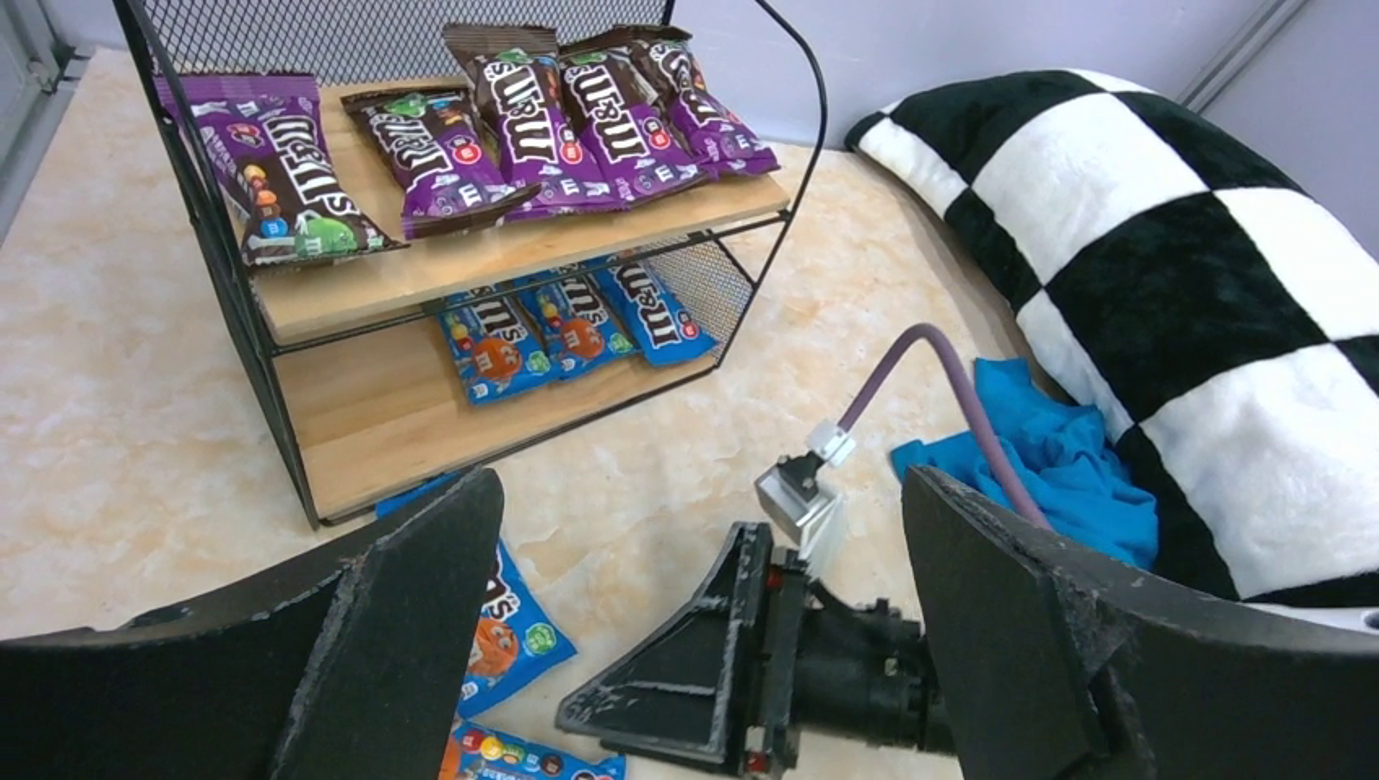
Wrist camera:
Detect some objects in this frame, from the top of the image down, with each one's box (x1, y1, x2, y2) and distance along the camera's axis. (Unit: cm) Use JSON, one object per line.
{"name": "purple M&M's bag", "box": [444, 24, 621, 219], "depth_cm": 36.3}
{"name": "purple M&M's bag", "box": [618, 26, 781, 176], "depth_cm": 40.0}
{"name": "purple M&M's bag", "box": [559, 29, 712, 206], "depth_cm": 38.1}
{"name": "black white checkered pillow", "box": [847, 72, 1379, 606], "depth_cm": 52.1}
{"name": "purple M&M's bag", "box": [179, 75, 405, 266], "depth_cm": 29.5}
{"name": "purple M&M's bag", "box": [341, 88, 540, 239], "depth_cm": 31.9}
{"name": "blue M&M's bag", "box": [594, 263, 716, 366], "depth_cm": 51.6}
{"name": "blue M&M's bag", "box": [519, 266, 637, 379], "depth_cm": 48.6}
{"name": "blue M&M's bag", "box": [439, 288, 556, 405], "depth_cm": 45.3}
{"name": "blue cloth", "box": [891, 359, 1158, 569], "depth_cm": 53.8}
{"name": "blue M&M's bag", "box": [376, 479, 576, 717], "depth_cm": 37.1}

